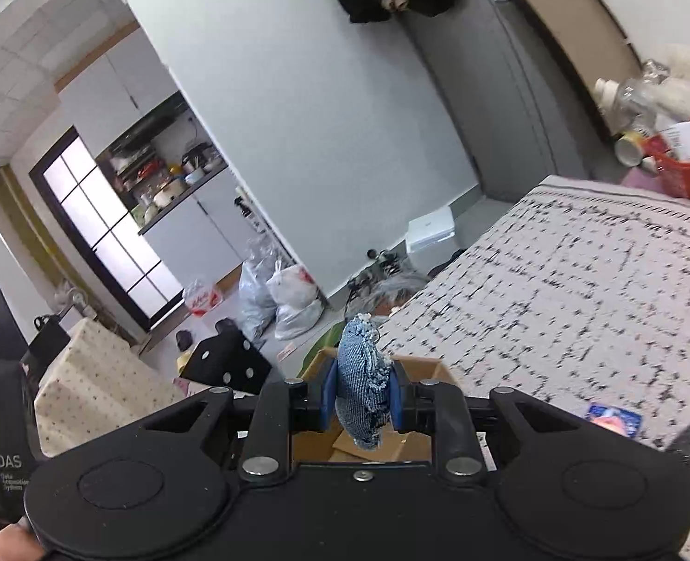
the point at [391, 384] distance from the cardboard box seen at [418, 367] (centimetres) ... 17
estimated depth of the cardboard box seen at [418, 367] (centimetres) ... 28
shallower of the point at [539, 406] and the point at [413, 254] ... point at [539, 406]
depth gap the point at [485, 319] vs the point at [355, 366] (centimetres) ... 26
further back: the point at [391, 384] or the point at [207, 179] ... point at [207, 179]
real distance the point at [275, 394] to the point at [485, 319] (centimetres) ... 35
